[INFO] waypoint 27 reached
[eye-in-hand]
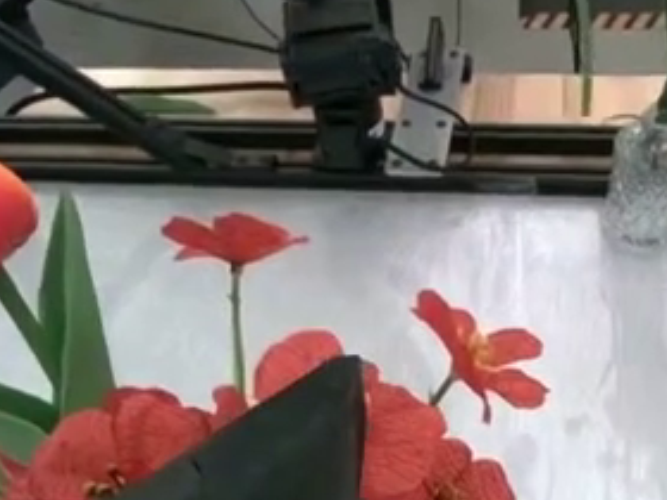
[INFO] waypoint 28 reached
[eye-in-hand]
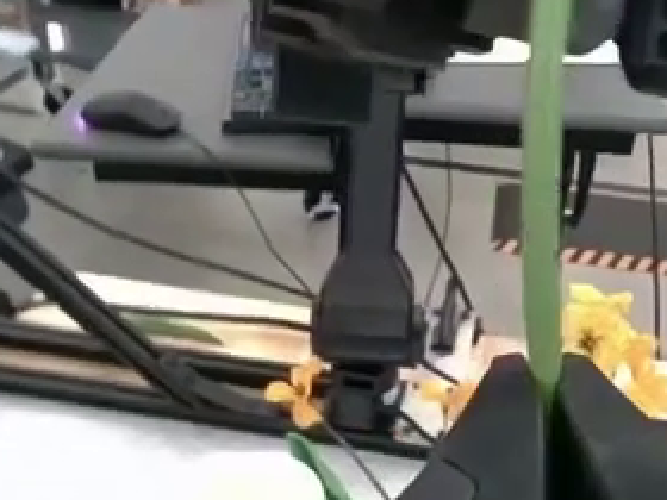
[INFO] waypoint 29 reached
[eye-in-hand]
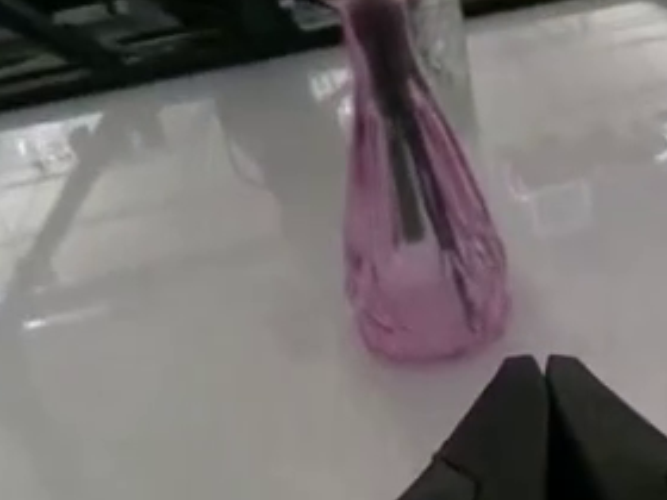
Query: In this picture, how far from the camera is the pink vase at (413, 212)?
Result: 293 mm.
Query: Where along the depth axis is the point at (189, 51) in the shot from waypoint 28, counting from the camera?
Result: 1267 mm.
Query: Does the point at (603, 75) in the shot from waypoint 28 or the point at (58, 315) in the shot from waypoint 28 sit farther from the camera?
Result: The point at (603, 75) in the shot from waypoint 28.
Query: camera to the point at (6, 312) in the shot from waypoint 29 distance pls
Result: 425 mm.
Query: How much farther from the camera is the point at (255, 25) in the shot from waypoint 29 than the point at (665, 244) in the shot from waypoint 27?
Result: 145 mm.
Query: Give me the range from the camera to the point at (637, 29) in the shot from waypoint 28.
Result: 169 mm.
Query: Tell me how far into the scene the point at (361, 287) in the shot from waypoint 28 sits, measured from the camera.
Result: 585 mm.
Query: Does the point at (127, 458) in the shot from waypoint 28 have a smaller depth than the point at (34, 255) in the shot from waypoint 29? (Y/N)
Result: N.
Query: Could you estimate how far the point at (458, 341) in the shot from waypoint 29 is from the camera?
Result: 310 mm.
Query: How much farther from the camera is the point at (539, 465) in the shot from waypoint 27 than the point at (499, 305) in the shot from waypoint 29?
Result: 152 mm.
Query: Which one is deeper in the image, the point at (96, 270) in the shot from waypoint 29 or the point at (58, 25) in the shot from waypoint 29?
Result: The point at (58, 25) in the shot from waypoint 29.
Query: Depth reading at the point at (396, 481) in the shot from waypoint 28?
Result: 629 mm.
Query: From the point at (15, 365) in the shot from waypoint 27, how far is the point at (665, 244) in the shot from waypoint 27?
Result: 492 mm.
